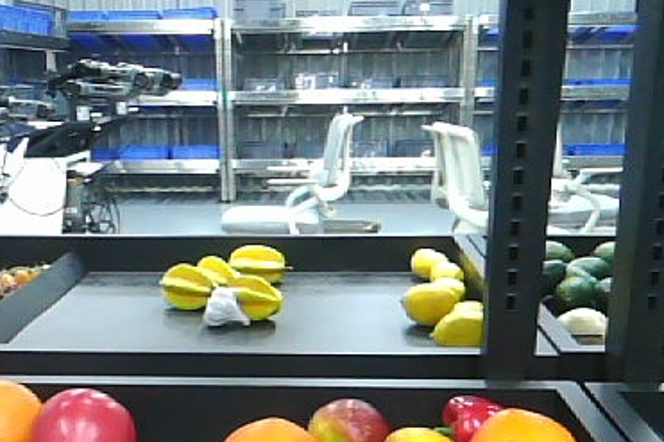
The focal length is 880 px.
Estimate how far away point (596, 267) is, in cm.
147.9
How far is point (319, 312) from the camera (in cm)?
142.8
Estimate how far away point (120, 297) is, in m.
1.53
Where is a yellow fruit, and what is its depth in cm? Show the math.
Pixel: (428, 301)
Edges: (411, 318), (444, 285)
Size in the image = √((444 − 411)² + (318 − 285)²) = 47 px
Actual size ≈ 6.9 cm
Depth = focal length × actual size ÷ size in the image = 880 × 6.9 ÷ 47 = 129.2 cm
